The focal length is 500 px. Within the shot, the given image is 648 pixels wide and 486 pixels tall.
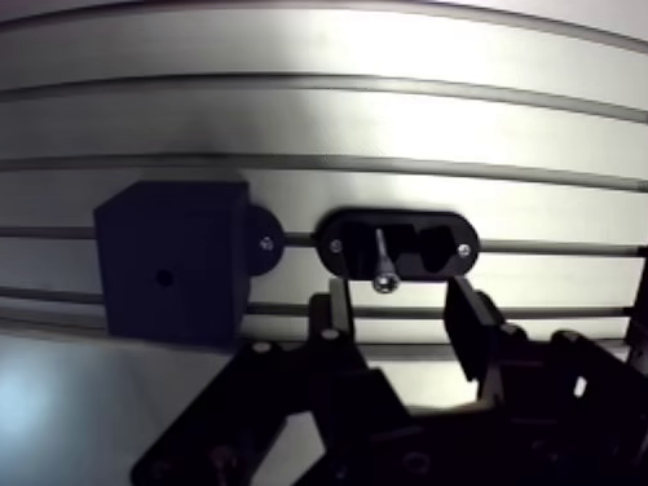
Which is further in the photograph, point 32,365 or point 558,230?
point 32,365

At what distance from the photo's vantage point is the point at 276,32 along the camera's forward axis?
0.901 ft

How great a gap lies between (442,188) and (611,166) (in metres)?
0.126

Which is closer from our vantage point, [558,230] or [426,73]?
[426,73]

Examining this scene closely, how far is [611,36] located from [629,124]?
63 millimetres

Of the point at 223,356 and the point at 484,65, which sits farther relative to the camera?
the point at 223,356

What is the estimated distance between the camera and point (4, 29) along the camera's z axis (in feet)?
0.885

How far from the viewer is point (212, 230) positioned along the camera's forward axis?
0.798ft

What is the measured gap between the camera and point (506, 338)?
133mm

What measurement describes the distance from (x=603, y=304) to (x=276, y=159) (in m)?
0.264

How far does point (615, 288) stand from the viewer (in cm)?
33.0

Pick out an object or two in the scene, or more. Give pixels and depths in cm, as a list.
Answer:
- black block [172,259]: 24.7 cm
- slotted table [413,128]: 29.4 cm
- black oval holder [432,246]: 29.3 cm

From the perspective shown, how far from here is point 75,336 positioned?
333 mm

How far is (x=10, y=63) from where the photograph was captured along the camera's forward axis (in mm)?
273

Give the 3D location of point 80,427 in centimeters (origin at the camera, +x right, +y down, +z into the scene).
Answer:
(-20.3, 15.4, 35.9)

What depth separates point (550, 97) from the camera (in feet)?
0.968

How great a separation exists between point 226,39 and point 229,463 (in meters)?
0.250

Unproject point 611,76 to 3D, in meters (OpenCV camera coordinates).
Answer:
(0.195, -0.112, 0.282)
